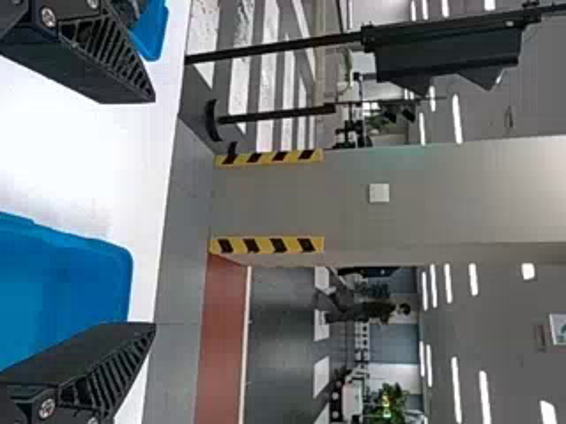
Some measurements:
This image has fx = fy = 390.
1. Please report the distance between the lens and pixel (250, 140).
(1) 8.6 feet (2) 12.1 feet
2
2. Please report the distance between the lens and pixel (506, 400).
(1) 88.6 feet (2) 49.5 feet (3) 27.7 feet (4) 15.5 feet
4
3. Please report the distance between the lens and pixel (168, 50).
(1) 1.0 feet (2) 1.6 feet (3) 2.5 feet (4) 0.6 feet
3
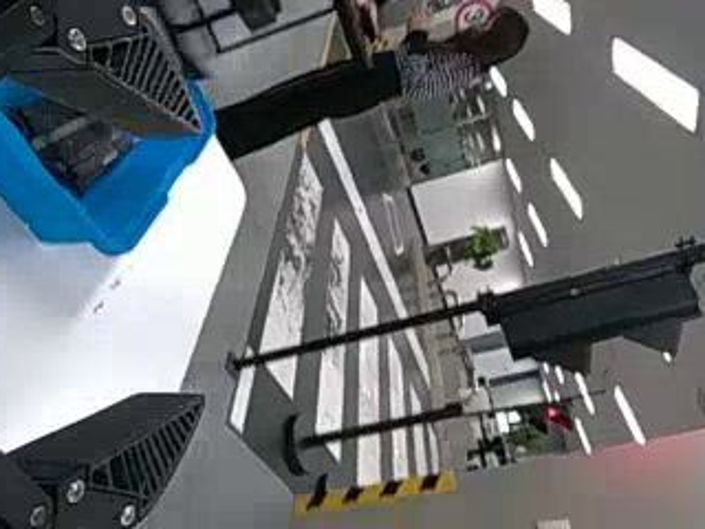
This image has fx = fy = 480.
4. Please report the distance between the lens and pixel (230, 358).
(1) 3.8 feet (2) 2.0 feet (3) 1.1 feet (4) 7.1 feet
4
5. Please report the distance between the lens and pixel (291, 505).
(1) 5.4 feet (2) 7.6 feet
2
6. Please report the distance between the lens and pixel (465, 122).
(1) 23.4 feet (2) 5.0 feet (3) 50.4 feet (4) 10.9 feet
1
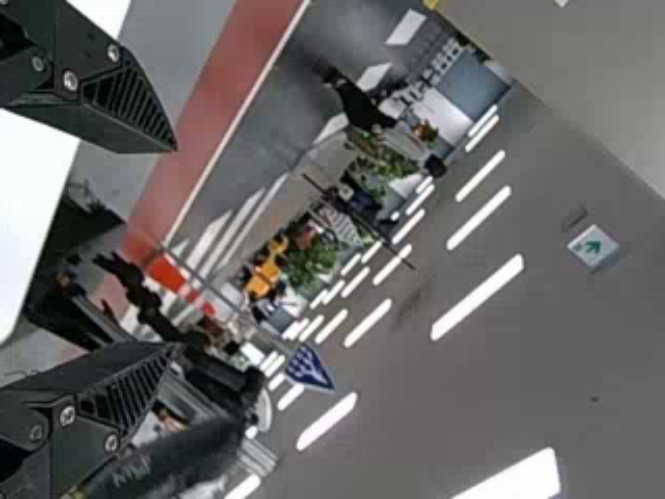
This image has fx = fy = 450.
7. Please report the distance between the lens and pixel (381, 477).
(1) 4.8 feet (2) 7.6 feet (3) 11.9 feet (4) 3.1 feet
3
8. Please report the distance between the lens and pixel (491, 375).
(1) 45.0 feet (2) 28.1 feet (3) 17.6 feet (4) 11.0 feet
4
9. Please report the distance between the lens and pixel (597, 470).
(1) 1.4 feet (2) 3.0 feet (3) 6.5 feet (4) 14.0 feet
3
